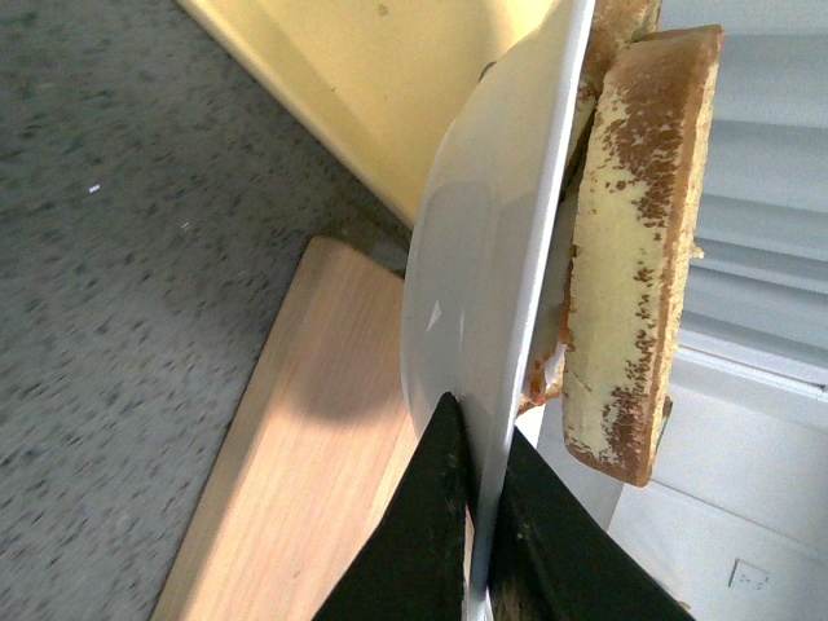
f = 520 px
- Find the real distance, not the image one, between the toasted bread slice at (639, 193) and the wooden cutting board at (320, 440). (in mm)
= 147
